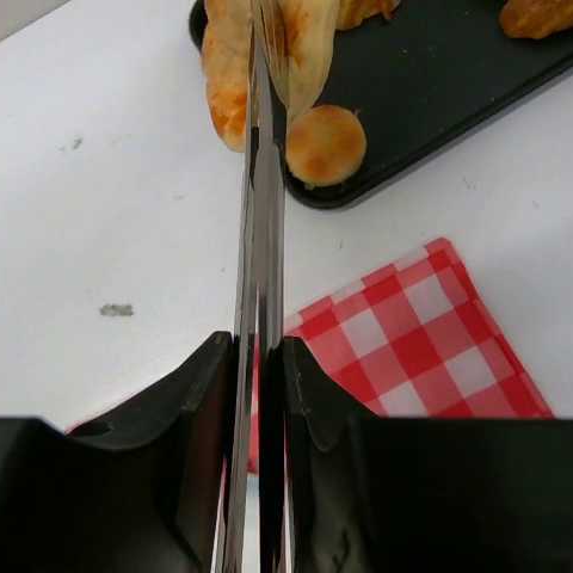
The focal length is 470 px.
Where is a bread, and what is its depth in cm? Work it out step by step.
Location: (326, 143)
Opposite edges: (325, 105), (325, 185)
Apparent span = 185 - 105 = 80 px
True span ≈ 6.6 cm
Distance from the camera = focal length * true span / apparent span = 470 * 6.6 / 80 = 38.8 cm
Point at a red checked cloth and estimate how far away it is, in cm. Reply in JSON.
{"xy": [408, 337], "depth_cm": 36.8}
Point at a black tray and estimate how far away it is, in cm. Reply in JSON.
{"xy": [424, 74], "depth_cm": 40.6}
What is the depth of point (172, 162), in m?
0.428
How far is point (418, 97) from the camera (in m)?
0.403
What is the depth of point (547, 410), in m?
0.350
